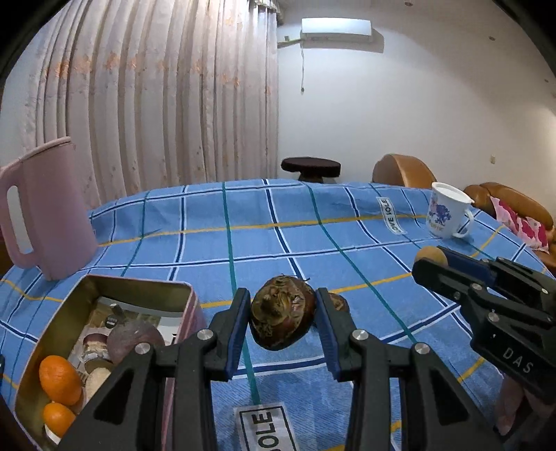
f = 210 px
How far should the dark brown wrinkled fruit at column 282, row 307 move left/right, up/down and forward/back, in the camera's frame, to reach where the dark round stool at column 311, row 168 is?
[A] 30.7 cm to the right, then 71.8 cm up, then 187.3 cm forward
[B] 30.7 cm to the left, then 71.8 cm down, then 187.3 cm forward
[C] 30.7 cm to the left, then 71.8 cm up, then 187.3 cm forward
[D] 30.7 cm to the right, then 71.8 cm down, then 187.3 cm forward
A

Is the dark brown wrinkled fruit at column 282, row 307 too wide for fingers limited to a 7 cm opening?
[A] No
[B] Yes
A

